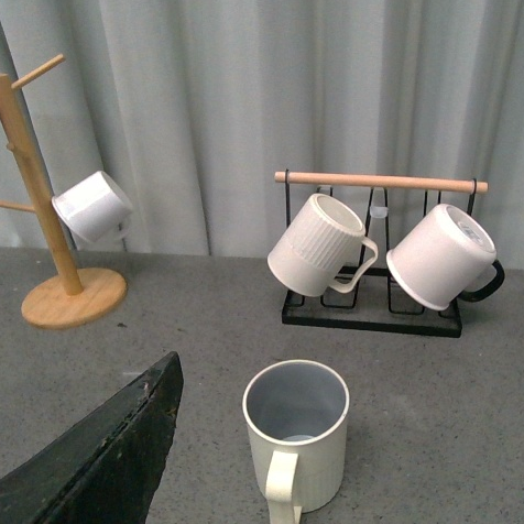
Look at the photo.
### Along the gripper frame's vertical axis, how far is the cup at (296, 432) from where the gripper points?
Down by 274 mm.

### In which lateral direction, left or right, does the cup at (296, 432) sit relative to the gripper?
Left.

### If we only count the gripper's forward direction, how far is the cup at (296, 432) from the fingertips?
Roughly 203 mm.

